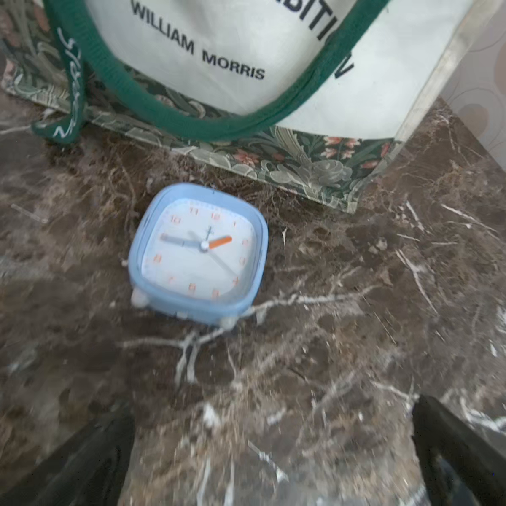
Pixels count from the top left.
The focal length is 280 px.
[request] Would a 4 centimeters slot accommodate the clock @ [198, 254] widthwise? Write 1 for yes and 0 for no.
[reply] 0
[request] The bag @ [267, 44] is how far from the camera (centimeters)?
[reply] Roughly 15.1 centimeters.
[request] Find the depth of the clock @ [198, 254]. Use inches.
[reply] Roughly 8.3 inches.
